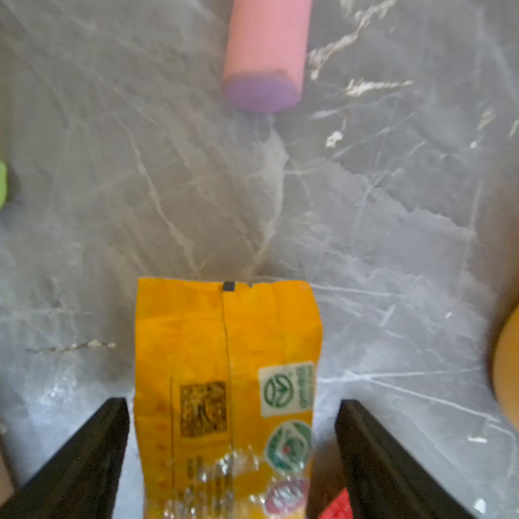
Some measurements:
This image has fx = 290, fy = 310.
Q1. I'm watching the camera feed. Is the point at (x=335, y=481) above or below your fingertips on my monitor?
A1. Below.

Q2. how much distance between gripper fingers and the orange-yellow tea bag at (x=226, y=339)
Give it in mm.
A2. 28 mm.

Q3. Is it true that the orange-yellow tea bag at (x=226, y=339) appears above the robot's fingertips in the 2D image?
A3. Yes.

